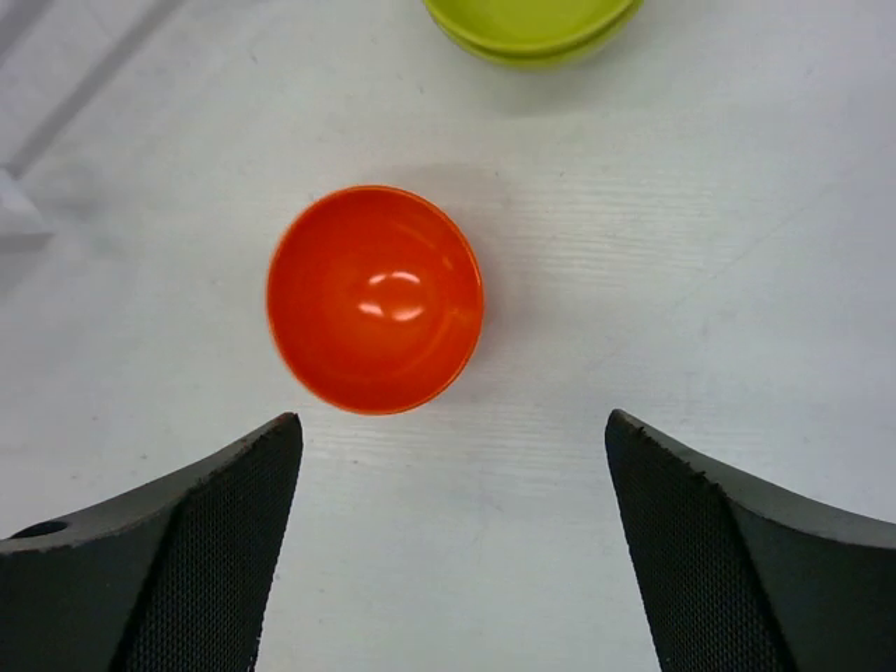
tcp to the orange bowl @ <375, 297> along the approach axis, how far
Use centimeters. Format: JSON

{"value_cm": 13.4}

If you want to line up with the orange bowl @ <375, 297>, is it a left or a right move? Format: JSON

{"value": "left"}

